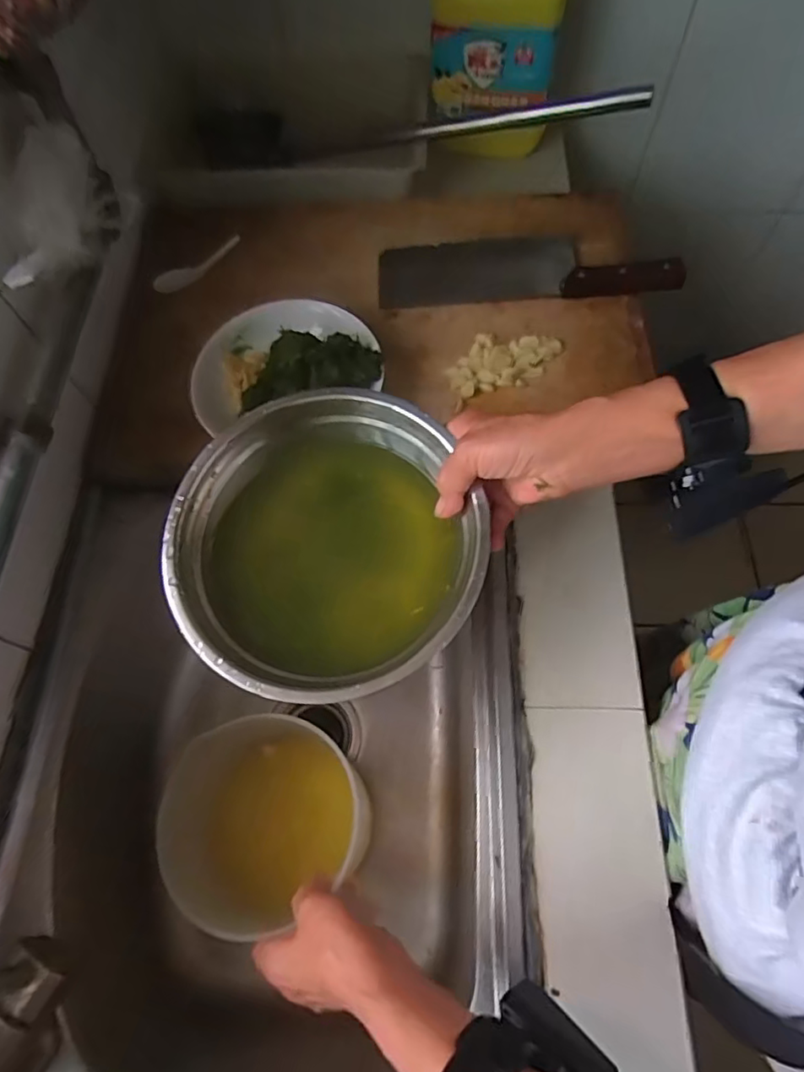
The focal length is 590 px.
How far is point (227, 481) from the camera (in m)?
0.403
